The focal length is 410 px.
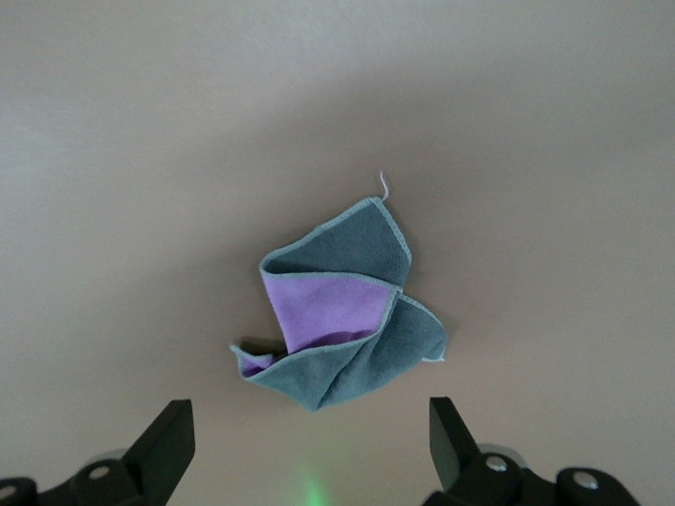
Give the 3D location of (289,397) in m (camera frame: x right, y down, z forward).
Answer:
(-0.052, 0.148, 0.421)

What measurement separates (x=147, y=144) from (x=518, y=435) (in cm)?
45.6

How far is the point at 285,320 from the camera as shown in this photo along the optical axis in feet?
1.195

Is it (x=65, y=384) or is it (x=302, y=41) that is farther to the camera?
(x=65, y=384)

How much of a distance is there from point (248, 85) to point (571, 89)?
22.1 cm

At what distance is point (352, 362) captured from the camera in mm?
358

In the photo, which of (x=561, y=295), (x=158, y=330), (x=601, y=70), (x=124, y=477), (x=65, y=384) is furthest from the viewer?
(x=65, y=384)

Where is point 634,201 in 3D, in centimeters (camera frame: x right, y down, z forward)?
(22.5, -4.0, 30.9)

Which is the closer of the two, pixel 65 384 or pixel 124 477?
pixel 124 477

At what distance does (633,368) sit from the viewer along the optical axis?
1.261 ft

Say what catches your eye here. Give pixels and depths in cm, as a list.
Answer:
- crumpled towel (343, 317): 35.9 cm

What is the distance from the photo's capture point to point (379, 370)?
0.367 meters

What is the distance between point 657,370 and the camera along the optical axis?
15.13 inches

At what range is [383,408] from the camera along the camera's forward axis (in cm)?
42.3

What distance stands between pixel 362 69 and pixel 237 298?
0.217 metres

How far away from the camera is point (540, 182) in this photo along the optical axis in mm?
305

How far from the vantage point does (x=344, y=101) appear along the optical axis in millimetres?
285

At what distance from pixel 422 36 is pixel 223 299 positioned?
10.38 inches
